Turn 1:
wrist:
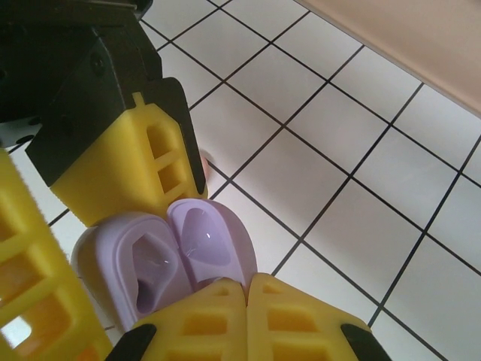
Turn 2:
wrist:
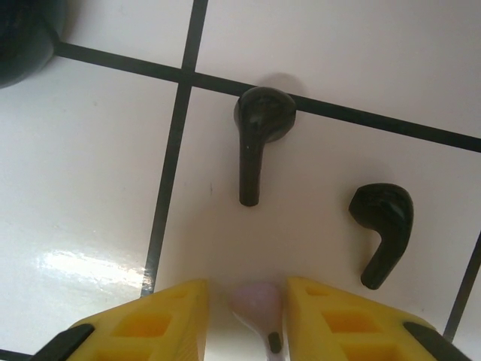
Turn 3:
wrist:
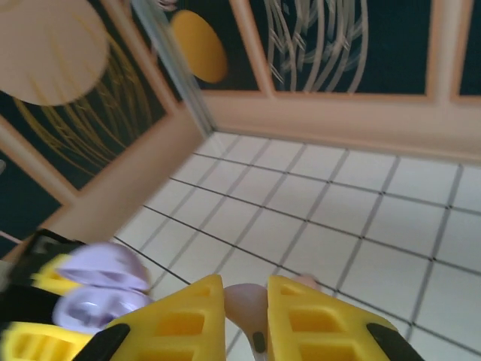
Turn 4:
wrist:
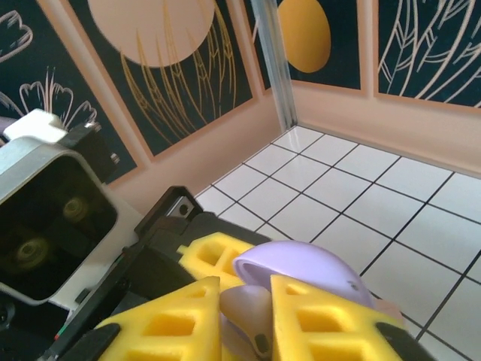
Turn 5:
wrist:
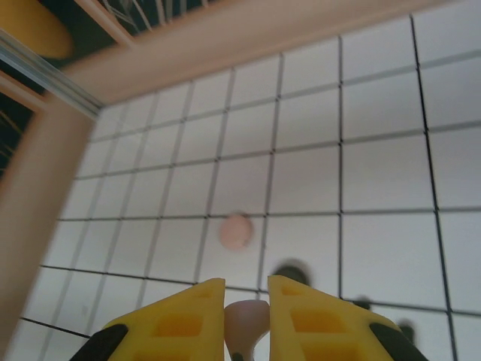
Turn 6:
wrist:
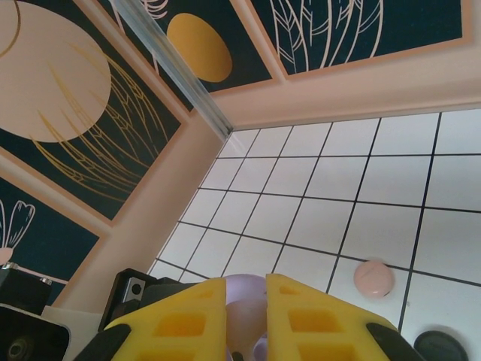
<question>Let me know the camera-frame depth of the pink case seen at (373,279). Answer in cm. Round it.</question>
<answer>Looks like 39 cm.</answer>
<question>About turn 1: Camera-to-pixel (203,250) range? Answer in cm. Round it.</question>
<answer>Around 9 cm.</answer>
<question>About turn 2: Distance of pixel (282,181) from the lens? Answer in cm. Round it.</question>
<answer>It's roughly 9 cm from the lens.</answer>
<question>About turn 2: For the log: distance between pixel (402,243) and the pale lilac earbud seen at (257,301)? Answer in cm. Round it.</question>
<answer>Best guess: 4 cm.</answer>
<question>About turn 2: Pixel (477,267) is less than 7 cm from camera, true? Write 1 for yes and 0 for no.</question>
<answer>0</answer>
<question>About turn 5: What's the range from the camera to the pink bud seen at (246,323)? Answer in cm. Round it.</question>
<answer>Roughly 9 cm.</answer>
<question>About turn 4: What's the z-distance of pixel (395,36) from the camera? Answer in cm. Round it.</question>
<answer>Its depth is about 53 cm.</answer>
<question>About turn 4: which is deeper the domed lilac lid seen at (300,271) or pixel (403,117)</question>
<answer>Pixel (403,117) lies farther out.</answer>
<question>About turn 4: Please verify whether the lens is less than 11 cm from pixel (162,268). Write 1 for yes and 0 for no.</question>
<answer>0</answer>
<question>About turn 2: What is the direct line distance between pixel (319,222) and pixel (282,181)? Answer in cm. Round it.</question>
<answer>Roughly 2 cm in a straight line.</answer>
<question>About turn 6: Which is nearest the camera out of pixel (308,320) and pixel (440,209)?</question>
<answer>Pixel (308,320), it seems.</answer>
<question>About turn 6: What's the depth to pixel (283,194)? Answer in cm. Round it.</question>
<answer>Close to 60 cm.</answer>
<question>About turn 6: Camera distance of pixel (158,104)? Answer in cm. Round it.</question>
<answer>That's 75 cm.</answer>
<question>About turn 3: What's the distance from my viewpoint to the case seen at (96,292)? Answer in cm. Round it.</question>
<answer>14 cm, roughly.</answer>
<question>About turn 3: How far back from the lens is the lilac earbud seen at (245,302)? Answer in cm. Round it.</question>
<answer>Depth: 9 cm.</answer>
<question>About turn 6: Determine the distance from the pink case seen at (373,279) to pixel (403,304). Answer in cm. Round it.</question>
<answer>4 cm or so.</answer>
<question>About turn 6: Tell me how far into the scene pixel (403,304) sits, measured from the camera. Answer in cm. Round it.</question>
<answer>It's 37 cm away.</answer>
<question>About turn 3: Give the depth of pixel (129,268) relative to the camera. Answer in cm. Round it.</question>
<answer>It's 13 cm away.</answer>
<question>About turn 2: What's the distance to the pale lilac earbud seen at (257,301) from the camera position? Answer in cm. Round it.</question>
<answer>9 cm or so.</answer>
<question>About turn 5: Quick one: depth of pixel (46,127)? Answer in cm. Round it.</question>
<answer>It's roughly 71 cm from the lens.</answer>
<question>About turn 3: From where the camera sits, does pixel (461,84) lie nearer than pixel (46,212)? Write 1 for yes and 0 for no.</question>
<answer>1</answer>
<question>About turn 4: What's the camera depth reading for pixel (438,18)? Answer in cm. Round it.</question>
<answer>It's 46 cm away.</answer>
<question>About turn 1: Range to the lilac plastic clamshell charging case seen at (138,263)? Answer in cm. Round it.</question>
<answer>Roughly 8 cm.</answer>
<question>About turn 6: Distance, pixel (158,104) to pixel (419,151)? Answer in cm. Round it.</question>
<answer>Best guess: 58 cm.</answer>
